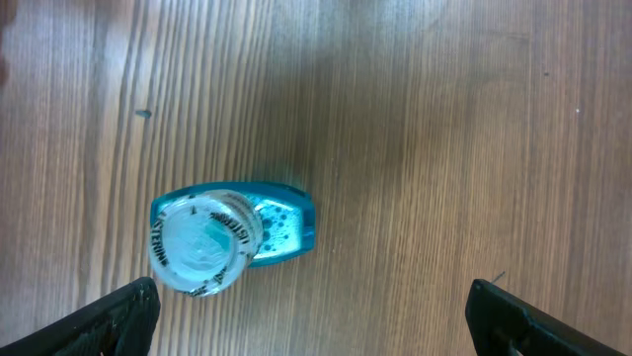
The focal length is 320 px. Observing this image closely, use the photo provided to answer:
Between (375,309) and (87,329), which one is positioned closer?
(87,329)

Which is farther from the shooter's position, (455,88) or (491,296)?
(455,88)

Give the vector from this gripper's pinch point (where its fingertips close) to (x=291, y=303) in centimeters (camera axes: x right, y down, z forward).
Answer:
(-1.8, 7.2, 17.8)

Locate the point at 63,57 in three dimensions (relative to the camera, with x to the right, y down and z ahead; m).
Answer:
(-0.210, -0.101, 0.267)

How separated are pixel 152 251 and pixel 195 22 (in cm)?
23.6

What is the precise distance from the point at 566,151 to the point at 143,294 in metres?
0.333

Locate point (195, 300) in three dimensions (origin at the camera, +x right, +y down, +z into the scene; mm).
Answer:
(-100, 104, 270)

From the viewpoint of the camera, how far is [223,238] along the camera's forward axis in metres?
0.098

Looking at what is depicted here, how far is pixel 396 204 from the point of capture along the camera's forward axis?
27.4 centimetres

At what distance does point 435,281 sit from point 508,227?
78 millimetres

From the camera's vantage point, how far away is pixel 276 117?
10.67 inches

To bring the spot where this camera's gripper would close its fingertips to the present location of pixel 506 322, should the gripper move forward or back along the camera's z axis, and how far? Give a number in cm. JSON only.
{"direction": "back", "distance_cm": 1.9}

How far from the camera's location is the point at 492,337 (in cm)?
8.2

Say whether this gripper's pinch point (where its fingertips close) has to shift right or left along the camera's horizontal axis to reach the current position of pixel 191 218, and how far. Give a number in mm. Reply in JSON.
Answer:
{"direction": "left", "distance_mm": 37}

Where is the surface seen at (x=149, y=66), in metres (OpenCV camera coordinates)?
(-0.138, -0.093, 0.269)

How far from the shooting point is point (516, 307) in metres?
0.073

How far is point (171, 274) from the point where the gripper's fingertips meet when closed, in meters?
0.043

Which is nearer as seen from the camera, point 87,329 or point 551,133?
point 87,329

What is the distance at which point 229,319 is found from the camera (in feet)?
0.890

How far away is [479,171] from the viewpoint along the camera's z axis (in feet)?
0.904

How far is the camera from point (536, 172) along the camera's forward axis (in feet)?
0.909

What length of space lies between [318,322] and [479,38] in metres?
0.282

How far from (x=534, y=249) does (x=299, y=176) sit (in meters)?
0.215

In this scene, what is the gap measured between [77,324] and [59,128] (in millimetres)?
271

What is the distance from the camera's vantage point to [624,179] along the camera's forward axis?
279 mm
